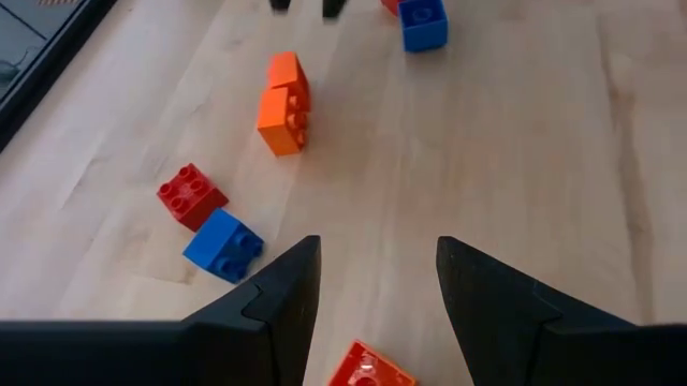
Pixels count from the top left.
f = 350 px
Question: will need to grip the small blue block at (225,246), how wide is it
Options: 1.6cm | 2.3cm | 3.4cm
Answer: 3.4cm

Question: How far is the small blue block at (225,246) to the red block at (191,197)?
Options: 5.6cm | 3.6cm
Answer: 5.6cm

